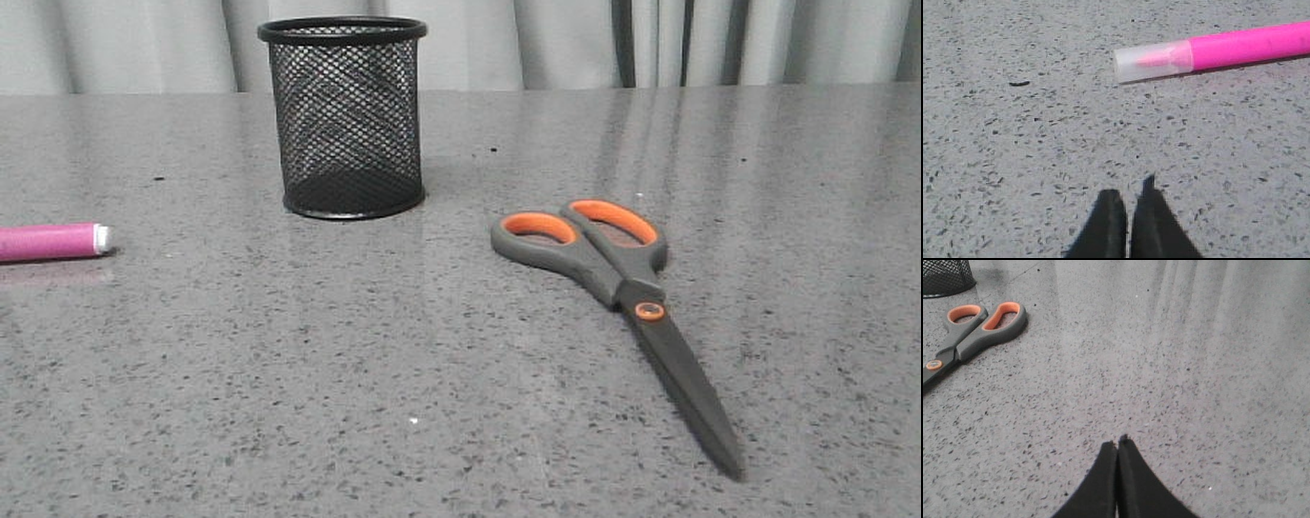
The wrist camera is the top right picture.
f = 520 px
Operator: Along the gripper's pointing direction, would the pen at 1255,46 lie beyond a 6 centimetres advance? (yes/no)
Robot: Yes
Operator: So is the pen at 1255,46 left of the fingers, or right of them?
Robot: Right
